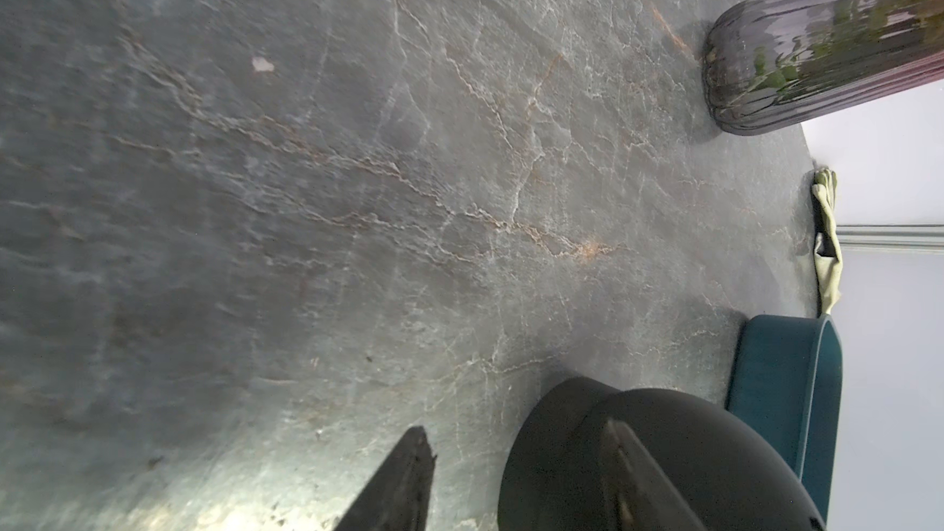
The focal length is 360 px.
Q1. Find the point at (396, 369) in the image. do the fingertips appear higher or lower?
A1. In the image, the fingertips appear lower than the point at (396, 369).

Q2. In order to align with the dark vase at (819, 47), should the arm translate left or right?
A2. That's right.

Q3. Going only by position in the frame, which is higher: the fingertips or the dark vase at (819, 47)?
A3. The dark vase at (819, 47) is higher in the frame.

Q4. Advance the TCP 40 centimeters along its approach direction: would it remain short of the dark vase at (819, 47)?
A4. No

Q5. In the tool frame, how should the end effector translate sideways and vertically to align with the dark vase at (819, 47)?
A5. You'd move 22.0 centimeters right and 8.7 centimeters up.

